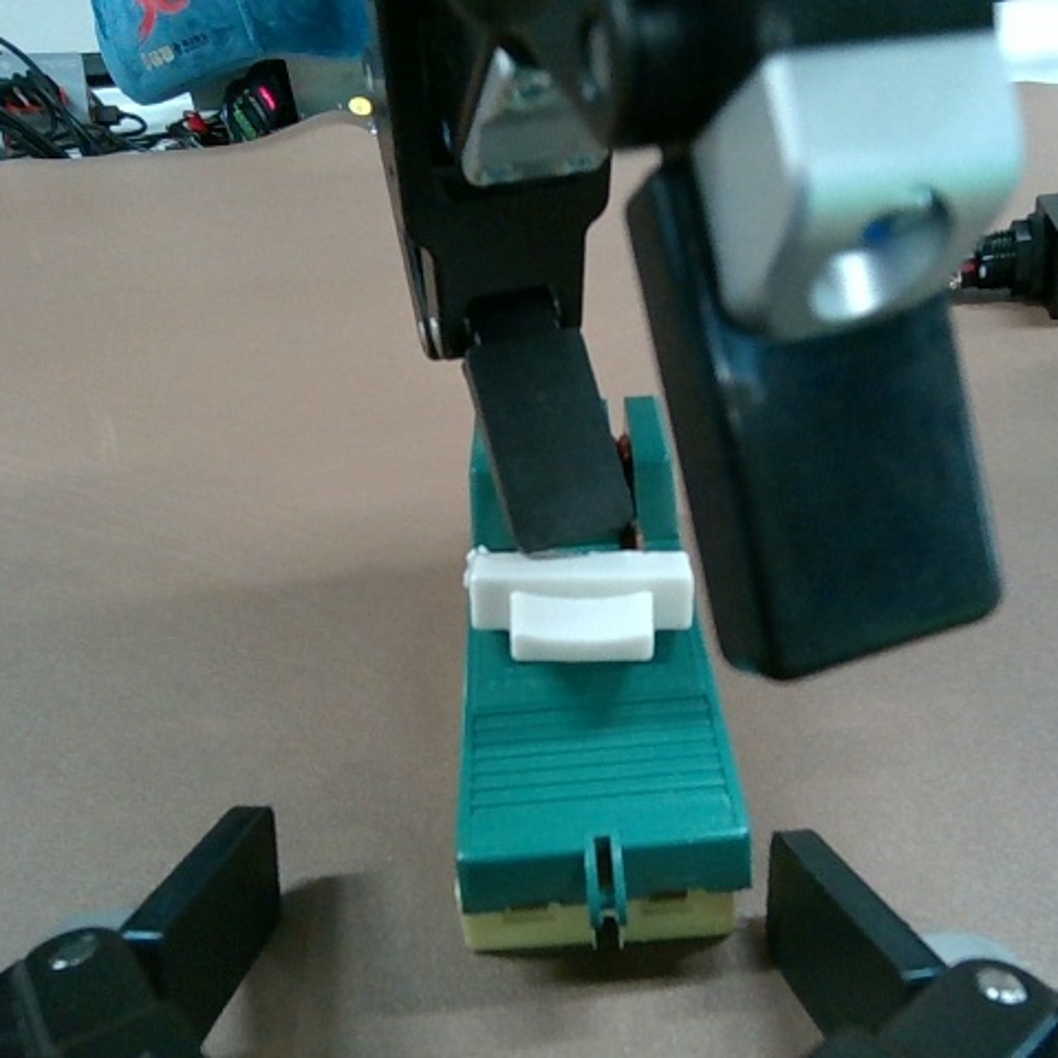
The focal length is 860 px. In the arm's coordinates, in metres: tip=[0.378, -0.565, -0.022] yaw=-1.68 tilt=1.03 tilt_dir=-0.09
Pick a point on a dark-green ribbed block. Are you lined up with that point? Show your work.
Dark-green ribbed block: pixel (594, 748)
Spot straight below the gripper: (532, 861)
Gap right in the image: about 0.013 m
Gap up in the image: about -0.007 m (measured parallel to the ground, though from here the point appears above the landing spot)
Image right, in the arm's axes = (cos(yaw), sin(yaw)) = (cos(-1.68), sin(-1.68)) = (-0.109, -0.994)
Image up, in the arm's axes = (-sin(yaw), cos(yaw)) = (0.994, -0.109)
Move = gap right * image right + gap up * image up = 0.013 * (-0.109, -0.994) + (-0.007) * (0.994, -0.109) = (-0.008, -0.012) m
Target = tip + move = (0.378, -0.565) + (-0.008, -0.012) = (0.370, -0.577) m
Distance to move = sqrt((-0.008)^2 + (-0.012)^2) = 0.014 m
Lined up (within 0.02 m)? 0.014 < 0.02, so yes
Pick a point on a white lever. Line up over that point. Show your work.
White lever: pixel (580, 609)
Spot straight below the gripper: (532, 861)
Gap right in the image: about 0.012 m
Gap up in the image: about 0.012 m
Image right, in the arm's axes = (cos(yaw), sin(yaw)) = (cos(-1.68), sin(-1.68)) = (-0.109, -0.994)
Image up, in the arm's axes = (-sin(yaw), cos(yaw)) = (0.994, -0.109)
Move = gap right * image right + gap up * image up = 0.012 * (-0.109, -0.994) + 0.012 * (0.994, -0.109) = (0.011, -0.013) m
Target = tip + move = (0.378, -0.565) + (0.011, -0.013) = (0.389, -0.578) m
Distance to move = sqrt(0.011^2 + (-0.013)^2) = 0.017 m
Lined up before the move (within 0.02 m)? 0.017 < 0.02, so yes
